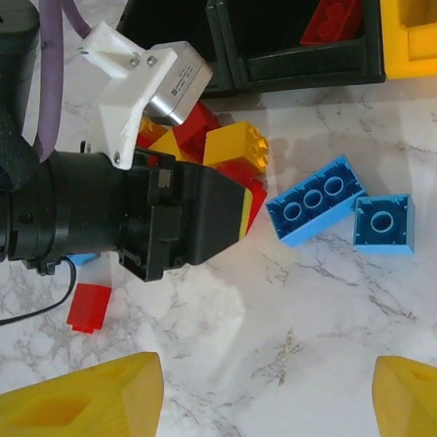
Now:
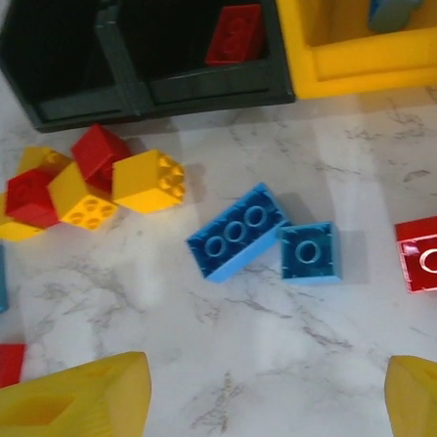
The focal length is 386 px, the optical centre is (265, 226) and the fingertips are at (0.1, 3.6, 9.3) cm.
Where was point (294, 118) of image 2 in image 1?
[380, 100]
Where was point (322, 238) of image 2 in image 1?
[397, 210]
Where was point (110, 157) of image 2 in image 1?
[204, 127]
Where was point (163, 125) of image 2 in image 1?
[254, 103]
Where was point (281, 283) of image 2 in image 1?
[351, 252]
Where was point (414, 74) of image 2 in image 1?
out of view
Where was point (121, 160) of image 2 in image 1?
[214, 130]
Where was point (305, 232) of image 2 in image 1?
[381, 204]
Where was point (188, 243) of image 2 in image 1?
[267, 207]
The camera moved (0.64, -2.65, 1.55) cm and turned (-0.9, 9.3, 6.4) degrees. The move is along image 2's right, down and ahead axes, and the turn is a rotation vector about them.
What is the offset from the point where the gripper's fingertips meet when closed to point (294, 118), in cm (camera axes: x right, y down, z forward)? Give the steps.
Match in image 1: (380, 100)
Lens distortion: small
Without the rotation = (380, 100) rotated by (0.9, -9.3, -6.4) degrees = (300, 89)
Shift in y = 89 - 118 = -29 px
Pixels from centre = 89 - 226 = -137 px
Depth = (focal length * move down - pixels from centre * move ahead) / shift = (386 * (-2.65) - (-137) * 1.55) / (-29) = (-1022.9 - (-212.35)) / (-29) = -810.55 / (-29) = 27.9 cm
Right of the camera = (x - centre x) * depth / focal length = (294 - 265) * 27.9 / 386 = 2.1 cm
Down from the camera = (y - centre y) * depth / focal length = (118 - 226) * 27.9 / 386 = -7.8 cm
From the fingertips = (right, down, depth) - fingertips = (2.1, -7.8, 27.9) - (0.1, 3.6, 9.3) = (2.0, -11.4, 18.6) cm
Between the fingers? no
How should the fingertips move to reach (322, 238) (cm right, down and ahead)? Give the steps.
Match in image 1: (397, 210)
Lens distortion: small
Without the rotation = (397, 210) rotated by (0.9, -9.3, -6.4) degrees = (328, 194)
Shift in y = 194 - 238 = -44 px
Pixels from centre = 194 - 226 = -32 px
Depth = (focal length * move down - pixels from centre * move ahead) / shift = (386 * (-2.65) - (-32) * 1.55) / (-44) = (-1022.9 - (-49.6)) / (-44) = -973.3 / (-44) = 22.1 cm
Right of the camera = (x - centre x) * depth / focal length = (322 - 265) * 22.1 / 386 = 3.3 cm
Down from the camera = (y - centre y) * depth / focal length = (238 - 226) * 22.1 / 386 = 0.7 cm
From the fingertips = (right, down, depth) - fingertips = (3.3, 0.7, 22.1) - (0.1, 3.6, 9.3) = (3.2, -2.9, 12.8) cm
Between the fingers? no
